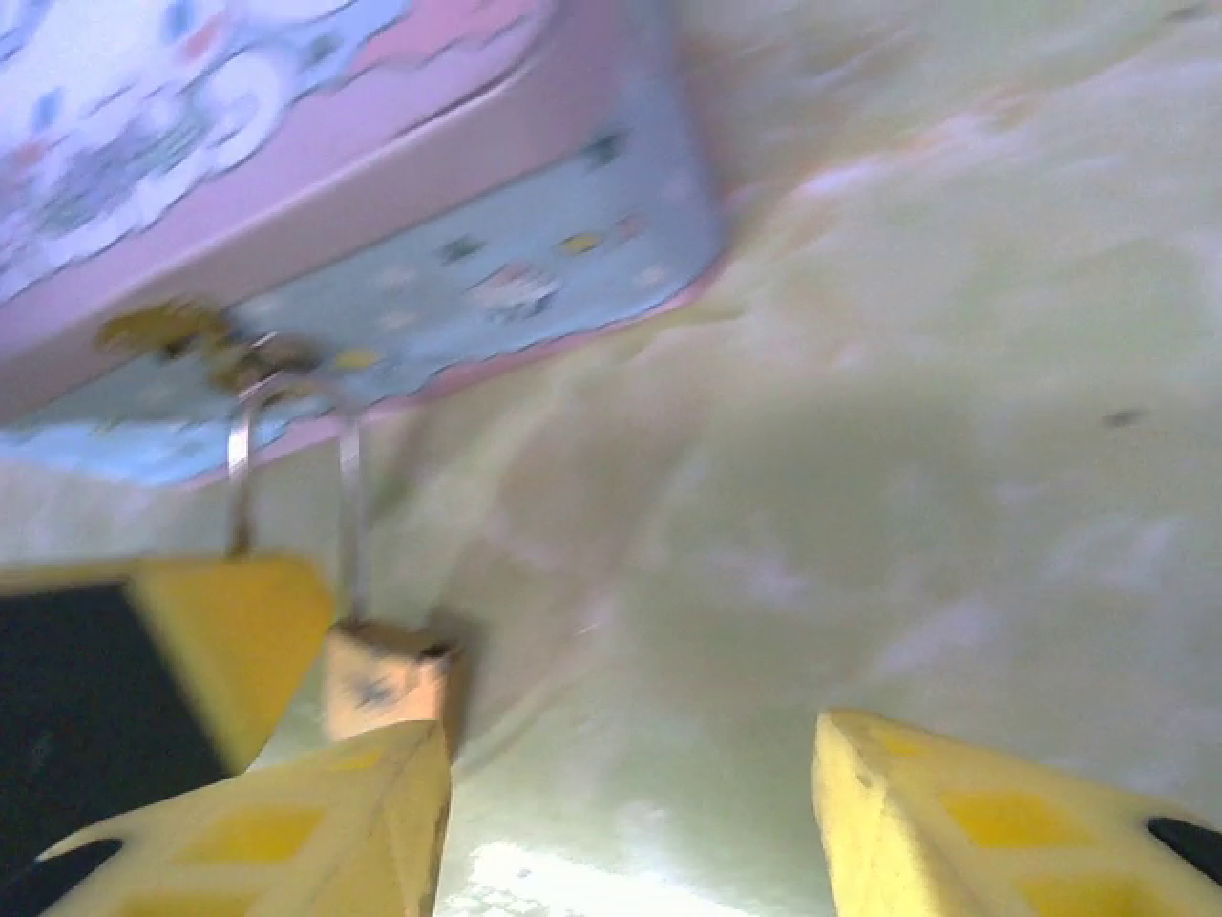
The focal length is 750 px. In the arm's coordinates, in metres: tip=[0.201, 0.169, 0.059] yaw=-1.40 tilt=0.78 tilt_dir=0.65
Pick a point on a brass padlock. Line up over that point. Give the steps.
Brass padlock: pixel (392, 677)
Going straight down, the gripper lands at: (743, 714)
Gap right in the image ≈ -0.069 m
Gap up in the image ≈ 0.008 m
Image right, in the arm's axes = (cos(yaw), sin(yaw)) = (cos(-1.40), sin(-1.40)) = (0.170, -0.985)
Image up, in the arm's axes = (-sin(yaw), cos(yaw)) = (0.985, 0.170)
Move = gap right × image right + gap up × image up = -0.069 × (0.170, -0.985) + 0.008 × (0.985, 0.170) = (-0.004, 0.069) m
Goal = tip + move = (0.201, 0.169) + (-0.004, 0.069) = (0.197, 0.238) m
Length of the move = √((-0.004)² + 0.069²) = 0.069 m
Lined up before moving (within 0.02 m)? 0.069 ≥ 0.02, so no
